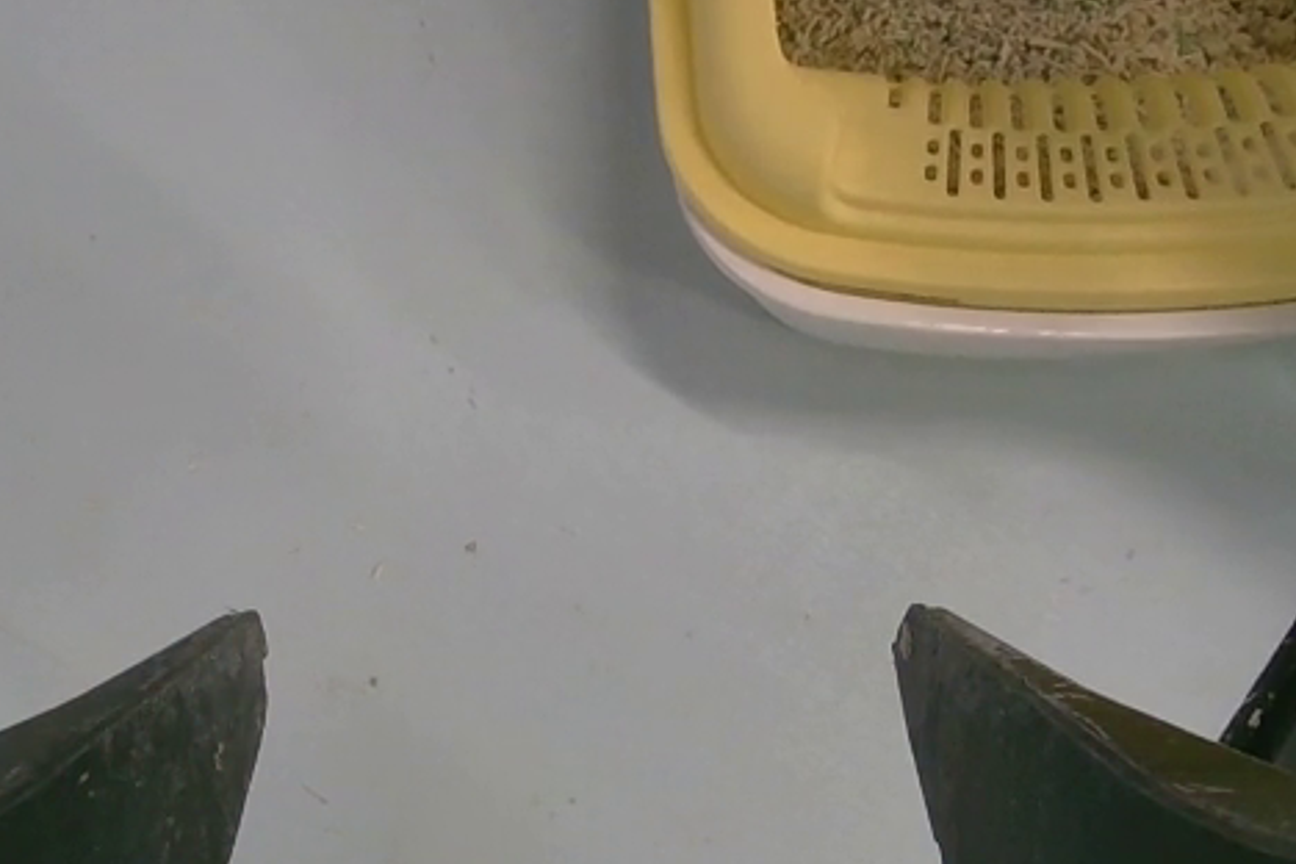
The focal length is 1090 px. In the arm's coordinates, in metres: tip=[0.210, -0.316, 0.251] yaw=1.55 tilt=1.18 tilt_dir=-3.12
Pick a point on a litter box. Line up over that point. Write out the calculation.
Litter box: pixel (1266, 200)
Going straight down, the gripper lands at: (670, 752)
Offset right in the image ≈ 0.174 m
Offset up in the image ≈ 0.139 m
Image right, in the arm's axes = (cos(yaw), sin(yaw)) = (cos(1.55), sin(1.55)) = (0.021, 1.000)
Image up, in the arm's axes = (-sin(yaw), cos(yaw)) = (-1.000, 0.021)
Move = offset right * image right + offset up * image up = 0.174 * (0.021, 1.000) + 0.139 * (-1.000, 0.021) = (-0.135, 0.177) m
Target = tip + move = (0.210, -0.316) + (-0.135, 0.177) = (0.075, -0.139) m
Distance to move = sqrt((-0.135)^2 + 0.177^2) = 0.223 m
Already lined up (within 0.02 m)? 0.223 >= 0.02, so no
